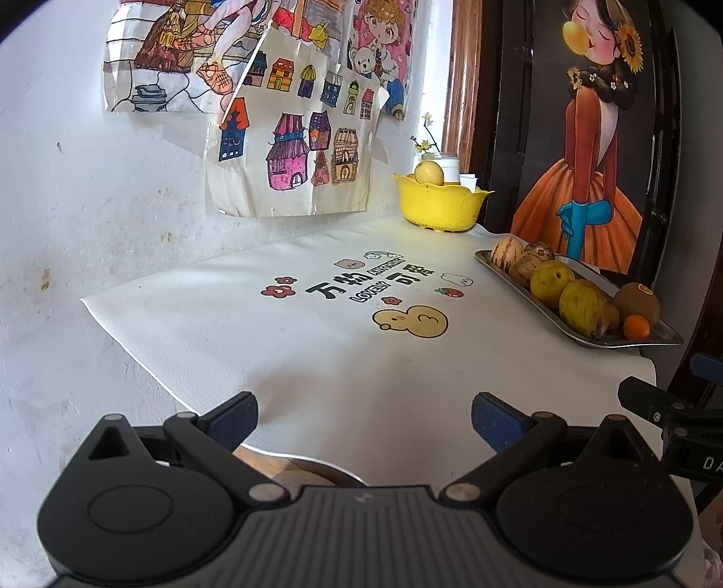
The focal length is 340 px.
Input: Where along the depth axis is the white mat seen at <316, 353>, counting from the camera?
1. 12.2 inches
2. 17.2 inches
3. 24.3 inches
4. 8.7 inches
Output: 4
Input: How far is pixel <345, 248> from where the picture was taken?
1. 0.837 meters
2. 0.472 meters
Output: 2
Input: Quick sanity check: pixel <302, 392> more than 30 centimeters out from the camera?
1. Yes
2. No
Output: 2
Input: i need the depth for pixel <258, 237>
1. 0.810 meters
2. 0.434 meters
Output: 2
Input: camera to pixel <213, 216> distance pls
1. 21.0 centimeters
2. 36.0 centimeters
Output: 2
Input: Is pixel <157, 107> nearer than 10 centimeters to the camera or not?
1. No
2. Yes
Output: 1
